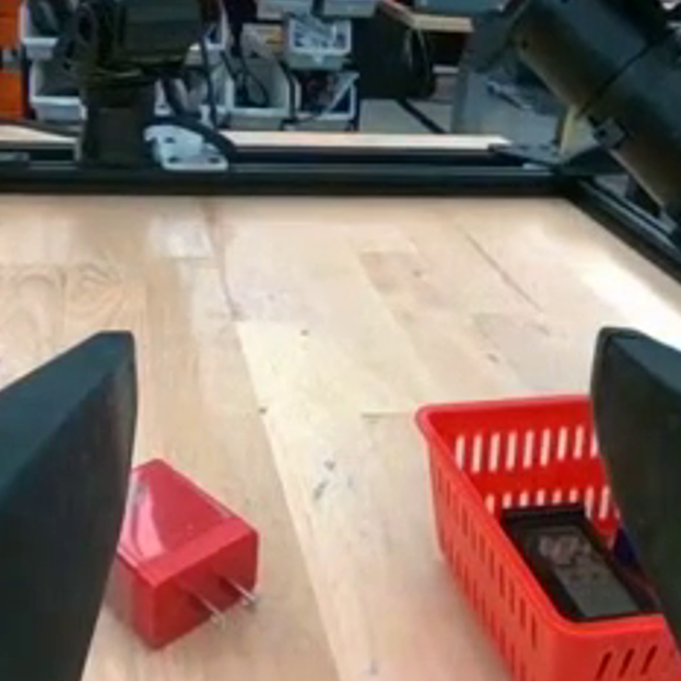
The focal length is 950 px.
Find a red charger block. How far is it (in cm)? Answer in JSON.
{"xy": [185, 571], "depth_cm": 30.6}
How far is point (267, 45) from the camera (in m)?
2.35
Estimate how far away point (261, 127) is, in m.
2.35
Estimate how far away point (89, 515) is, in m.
0.09
